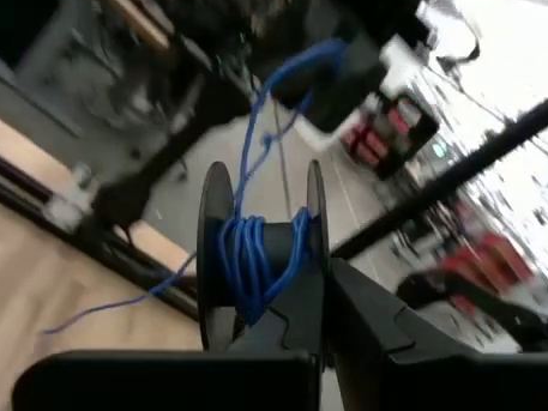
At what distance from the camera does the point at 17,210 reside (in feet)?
2.18

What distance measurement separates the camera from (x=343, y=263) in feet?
0.33

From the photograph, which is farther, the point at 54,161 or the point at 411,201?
the point at 54,161

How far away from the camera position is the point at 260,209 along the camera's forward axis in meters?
3.39

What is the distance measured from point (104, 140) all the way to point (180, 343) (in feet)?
6.63

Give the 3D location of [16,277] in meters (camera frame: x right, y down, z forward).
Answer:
(-0.390, 0.109, 0.594)

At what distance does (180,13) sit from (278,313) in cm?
238.0

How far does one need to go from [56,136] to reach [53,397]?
7.939 ft

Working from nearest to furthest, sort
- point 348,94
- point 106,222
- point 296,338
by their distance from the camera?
point 296,338 < point 348,94 < point 106,222

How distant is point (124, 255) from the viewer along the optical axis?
2.500 feet

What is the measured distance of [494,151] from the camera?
24.76 inches

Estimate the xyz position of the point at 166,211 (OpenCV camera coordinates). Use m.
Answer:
(-0.727, 0.041, 2.653)

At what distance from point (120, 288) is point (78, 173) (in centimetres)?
26.3

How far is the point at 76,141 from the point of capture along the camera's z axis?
2.23 metres

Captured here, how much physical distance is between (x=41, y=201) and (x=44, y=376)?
77.4cm

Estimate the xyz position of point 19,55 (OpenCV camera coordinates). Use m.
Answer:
(-1.322, -0.781, 2.048)

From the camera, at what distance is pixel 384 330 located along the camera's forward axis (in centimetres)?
6.4

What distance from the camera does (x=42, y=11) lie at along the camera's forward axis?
6.405 ft

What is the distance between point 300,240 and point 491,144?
0.64 meters

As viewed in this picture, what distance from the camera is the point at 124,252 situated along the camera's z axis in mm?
767

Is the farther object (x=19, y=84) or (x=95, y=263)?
(x=19, y=84)

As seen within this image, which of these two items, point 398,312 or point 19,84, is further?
point 19,84

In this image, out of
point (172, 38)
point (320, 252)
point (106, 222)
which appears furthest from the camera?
point (172, 38)
